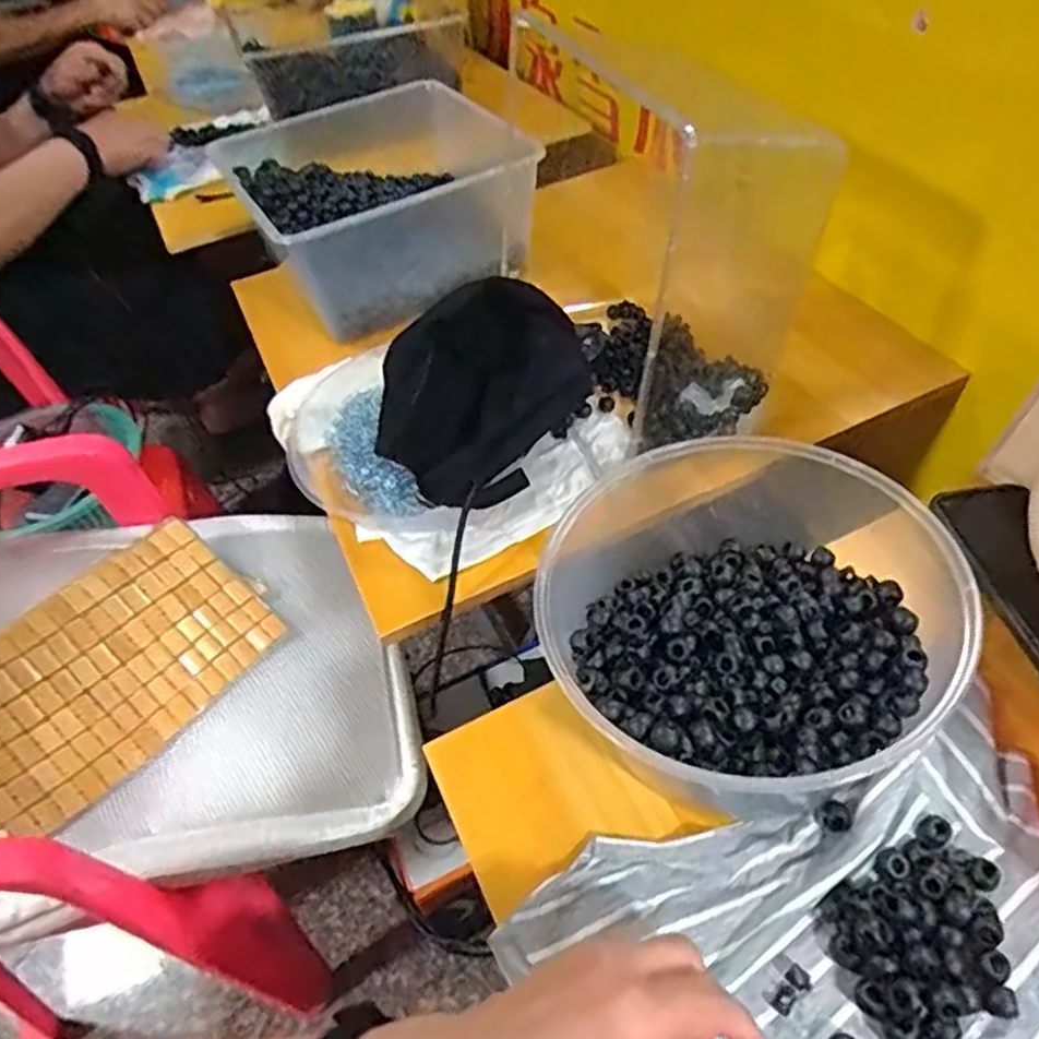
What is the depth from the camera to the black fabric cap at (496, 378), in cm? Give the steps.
Edges: (484, 277), (482, 508)
True size across the line of sight ~ 18.4 cm
Size in the image = sqrt((484 - 482)**2 + (508 - 277)**2) = 231 px
Focal length ~ 760 px
Depth = focal length * true size / size in the image = 760 * 18.4 / 231 = 60.5 cm
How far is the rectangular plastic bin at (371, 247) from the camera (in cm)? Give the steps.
Edges: (269, 249), (544, 150)
True size across the line of sight ~ 34.6 cm
Size in the image = sqrt((544 - 269)**2 + (249 - 150)**2) = 292 px
Depth = focal length * true size / size in the image = 760 * 34.6 / 292 = 90.1 cm
